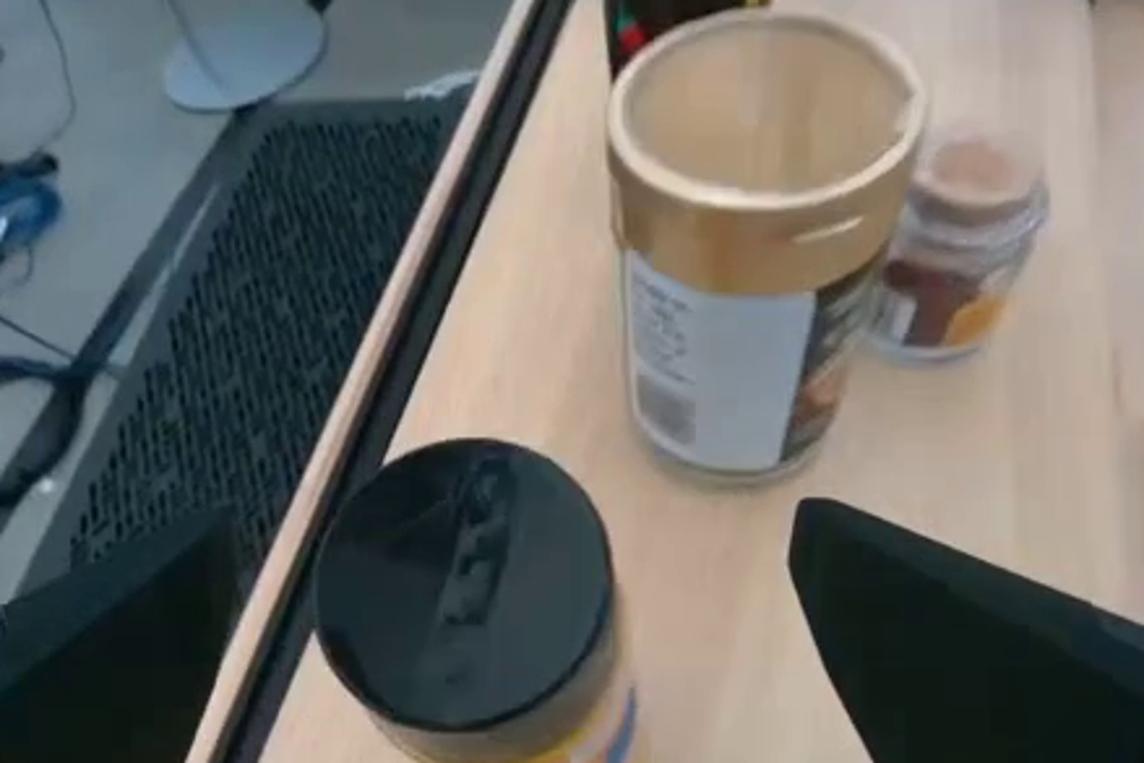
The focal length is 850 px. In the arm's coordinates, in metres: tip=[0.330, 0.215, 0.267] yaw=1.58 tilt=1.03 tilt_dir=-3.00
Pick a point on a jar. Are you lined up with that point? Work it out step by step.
Jar: pixel (472, 626)
Going straight down, the gripper lands at: (540, 571)
Gap right in the picture ≈ -0.010 m
Gap up in the picture ≈ -0.007 m
Picture right, in the arm's axes = (cos(yaw), sin(yaw)) = (cos(1.58), sin(1.58)) = (-0.009, 1.000)
Picture up, in the arm's axes = (-sin(yaw), cos(yaw)) = (-1.000, -0.009)
Move = gap right * picture right + gap up * picture up = -0.010 * (-0.009, 1.000) + (-0.007) * (-1.000, -0.009) = (0.007, -0.010) m
New position = tip + move = (0.330, 0.215) + (0.007, -0.010) = (0.337, 0.205) m
Distance to move = sqrt(0.007^2 + (-0.010)^2) = 0.012 m
Lined up (within 0.02 m)? 0.012 < 0.02, so yes
